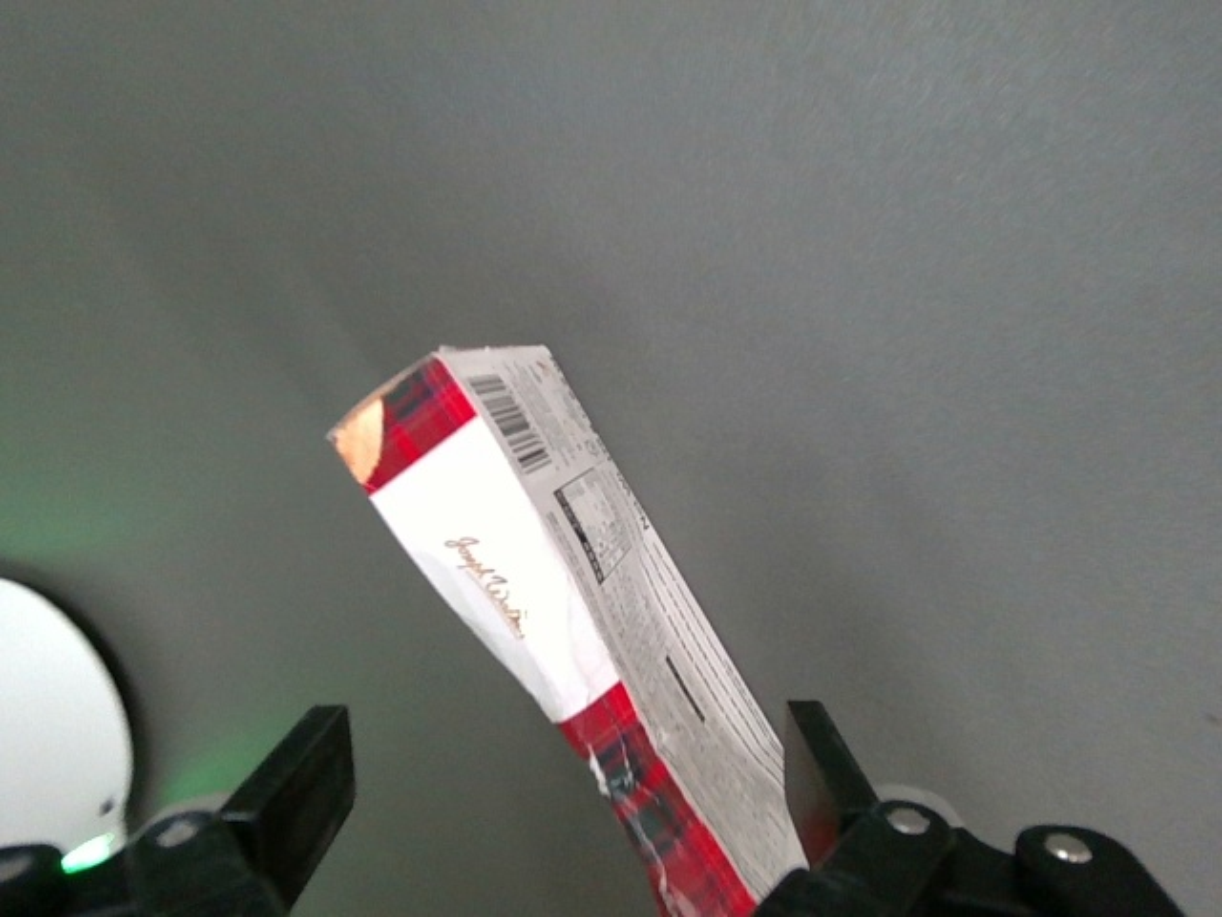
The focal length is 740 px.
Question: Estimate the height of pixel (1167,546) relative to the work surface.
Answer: It's 0.0 in up.

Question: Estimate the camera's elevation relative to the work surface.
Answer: It's 9.4 in up.

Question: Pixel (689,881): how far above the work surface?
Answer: It's 3.3 in up.

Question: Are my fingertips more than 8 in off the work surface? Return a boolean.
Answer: false

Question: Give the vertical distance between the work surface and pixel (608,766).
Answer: Its height is 3.3 in.

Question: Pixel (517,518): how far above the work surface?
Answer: It's 3.3 in up.

